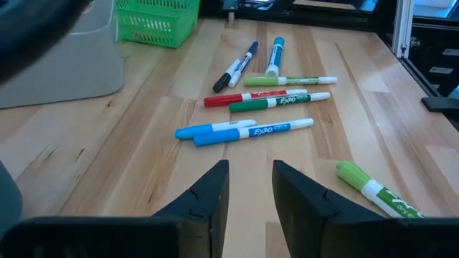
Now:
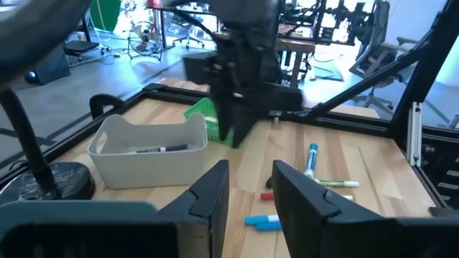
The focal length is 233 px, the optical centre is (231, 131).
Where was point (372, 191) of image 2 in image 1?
[353, 87]
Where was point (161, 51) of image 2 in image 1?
out of view
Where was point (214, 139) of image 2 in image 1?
[143, 41]
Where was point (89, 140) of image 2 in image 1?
out of view
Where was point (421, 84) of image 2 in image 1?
out of view
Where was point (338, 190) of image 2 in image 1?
[310, 89]
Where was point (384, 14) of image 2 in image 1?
out of view
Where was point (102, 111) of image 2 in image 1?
out of view
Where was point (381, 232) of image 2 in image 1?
on the gripper
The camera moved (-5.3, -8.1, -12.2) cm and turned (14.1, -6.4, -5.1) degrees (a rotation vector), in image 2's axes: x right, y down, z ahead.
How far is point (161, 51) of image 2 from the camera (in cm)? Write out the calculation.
Match in image 1: out of view, so can't triangulate
Depth by eye ≈ 461.3 cm
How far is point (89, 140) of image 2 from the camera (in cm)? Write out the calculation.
Match in image 1: out of view, so can't triangulate
Depth by eye ≈ 53.3 cm
